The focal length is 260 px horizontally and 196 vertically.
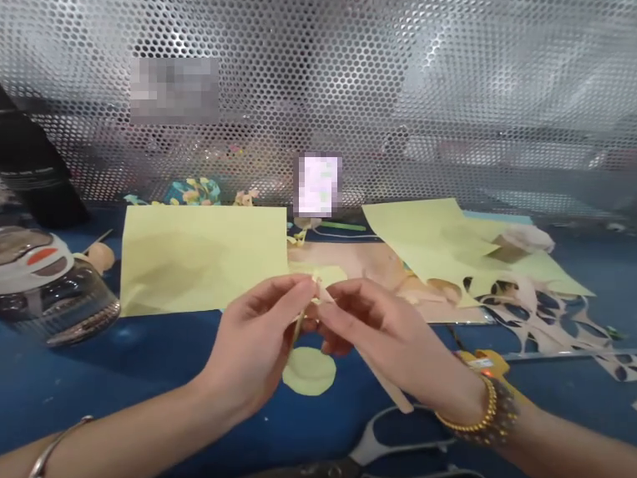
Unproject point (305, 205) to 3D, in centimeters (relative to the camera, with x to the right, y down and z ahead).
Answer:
(-2.7, -8.9, 51.9)

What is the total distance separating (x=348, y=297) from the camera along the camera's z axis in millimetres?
232

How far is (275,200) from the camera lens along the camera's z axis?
525mm

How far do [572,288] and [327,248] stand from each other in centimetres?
39.5

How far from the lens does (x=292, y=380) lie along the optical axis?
0.942 feet

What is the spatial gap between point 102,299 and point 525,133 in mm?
758

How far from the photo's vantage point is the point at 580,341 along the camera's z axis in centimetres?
38.2

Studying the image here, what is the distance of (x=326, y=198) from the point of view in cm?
50.5

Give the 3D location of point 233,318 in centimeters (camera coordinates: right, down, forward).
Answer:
(-6.5, 8.0, 20.0)

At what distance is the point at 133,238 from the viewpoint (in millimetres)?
343

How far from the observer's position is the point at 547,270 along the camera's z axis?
19.08 inches

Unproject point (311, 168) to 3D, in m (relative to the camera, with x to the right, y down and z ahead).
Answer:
(-0.015, -0.180, 0.495)

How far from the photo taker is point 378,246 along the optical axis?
530 mm

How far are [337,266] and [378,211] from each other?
0.196 metres

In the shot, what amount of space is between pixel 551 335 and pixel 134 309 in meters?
0.549

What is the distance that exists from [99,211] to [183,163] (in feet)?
0.776

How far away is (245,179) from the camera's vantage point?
1.693 feet
